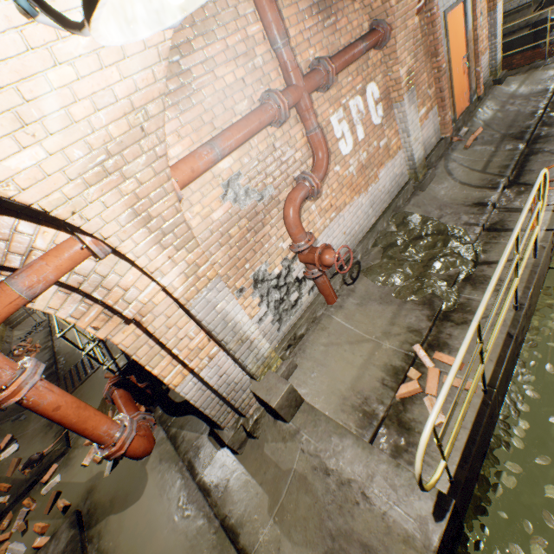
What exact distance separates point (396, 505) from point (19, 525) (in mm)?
6256

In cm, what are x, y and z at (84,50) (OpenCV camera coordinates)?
(-104, -122, 149)

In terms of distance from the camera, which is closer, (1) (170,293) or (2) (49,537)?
(1) (170,293)

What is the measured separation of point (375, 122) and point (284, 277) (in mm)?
3170

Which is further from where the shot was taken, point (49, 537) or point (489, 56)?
point (489, 56)

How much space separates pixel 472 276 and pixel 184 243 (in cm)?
413

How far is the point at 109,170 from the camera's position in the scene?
195 centimetres

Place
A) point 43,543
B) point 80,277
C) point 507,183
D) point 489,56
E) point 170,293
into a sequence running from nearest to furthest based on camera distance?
point 80,277, point 170,293, point 43,543, point 507,183, point 489,56

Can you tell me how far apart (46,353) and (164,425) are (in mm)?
8018

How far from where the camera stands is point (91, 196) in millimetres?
1939

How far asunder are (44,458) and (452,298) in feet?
27.1

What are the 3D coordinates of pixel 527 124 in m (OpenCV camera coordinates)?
(5.69, -3.47, 6.29)

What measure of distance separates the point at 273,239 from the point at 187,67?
6.51 ft

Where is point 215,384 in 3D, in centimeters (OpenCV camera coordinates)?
(-72, 128, 328)

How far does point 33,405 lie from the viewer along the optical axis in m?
2.11

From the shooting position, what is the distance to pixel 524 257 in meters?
3.37

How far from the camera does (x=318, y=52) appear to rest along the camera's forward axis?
365 centimetres

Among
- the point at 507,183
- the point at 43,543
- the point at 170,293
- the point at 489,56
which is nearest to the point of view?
the point at 170,293

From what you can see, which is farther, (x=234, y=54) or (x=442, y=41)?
(x=442, y=41)

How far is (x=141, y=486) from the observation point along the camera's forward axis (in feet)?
14.3

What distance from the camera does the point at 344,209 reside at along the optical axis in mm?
4527

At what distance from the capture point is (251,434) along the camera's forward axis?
383 centimetres

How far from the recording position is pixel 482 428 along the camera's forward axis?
2822mm
